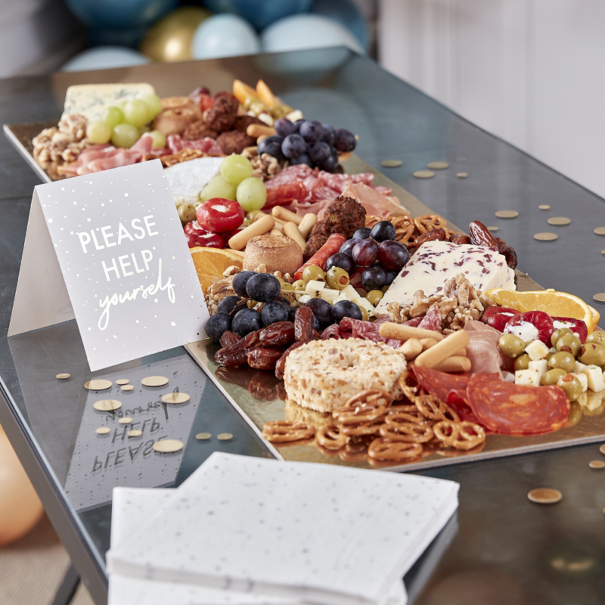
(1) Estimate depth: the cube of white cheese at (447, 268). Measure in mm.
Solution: 1051 millimeters
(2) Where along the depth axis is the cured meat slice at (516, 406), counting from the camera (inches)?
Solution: 34.7 inches
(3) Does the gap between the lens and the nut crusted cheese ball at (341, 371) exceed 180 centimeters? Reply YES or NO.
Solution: NO
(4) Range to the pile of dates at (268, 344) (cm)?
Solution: 97.2 centimeters
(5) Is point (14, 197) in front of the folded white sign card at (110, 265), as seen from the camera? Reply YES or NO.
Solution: NO
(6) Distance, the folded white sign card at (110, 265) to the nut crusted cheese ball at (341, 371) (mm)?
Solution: 215 millimeters
